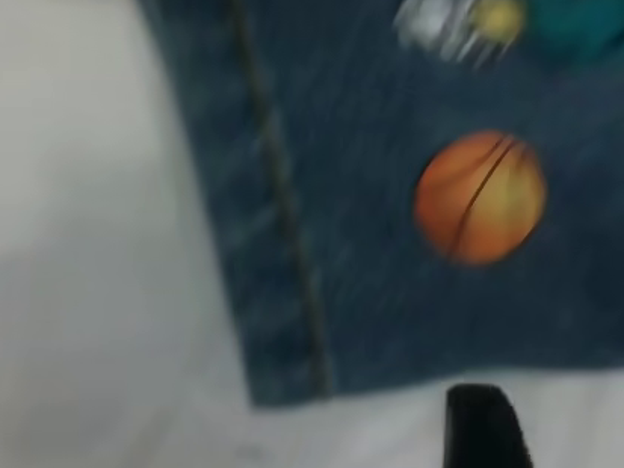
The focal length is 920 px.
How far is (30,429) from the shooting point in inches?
8.19

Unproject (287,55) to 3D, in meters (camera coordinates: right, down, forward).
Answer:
(-0.005, -0.036, 0.185)

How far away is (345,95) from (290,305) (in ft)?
0.15

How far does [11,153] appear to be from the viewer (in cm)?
19.1

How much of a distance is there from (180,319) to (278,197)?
38mm

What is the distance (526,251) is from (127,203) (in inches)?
3.44

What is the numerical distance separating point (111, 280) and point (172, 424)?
0.04 metres

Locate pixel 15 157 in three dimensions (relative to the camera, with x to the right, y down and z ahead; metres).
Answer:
(-0.060, -0.016, 0.191)

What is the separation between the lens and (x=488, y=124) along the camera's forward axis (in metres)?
0.20

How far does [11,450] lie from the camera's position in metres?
0.21

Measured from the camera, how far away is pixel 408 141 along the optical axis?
194 millimetres

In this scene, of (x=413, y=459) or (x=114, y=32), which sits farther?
(x=413, y=459)

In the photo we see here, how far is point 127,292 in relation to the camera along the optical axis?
0.20 meters

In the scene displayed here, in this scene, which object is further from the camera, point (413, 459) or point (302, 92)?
point (413, 459)

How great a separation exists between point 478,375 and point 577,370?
0.03m

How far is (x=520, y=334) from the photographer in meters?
0.21

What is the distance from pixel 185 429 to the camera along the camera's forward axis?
213 mm

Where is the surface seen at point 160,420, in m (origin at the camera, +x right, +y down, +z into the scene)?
(-0.034, 0.043, 0.212)

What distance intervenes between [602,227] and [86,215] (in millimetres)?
112

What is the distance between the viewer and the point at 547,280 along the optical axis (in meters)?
0.21
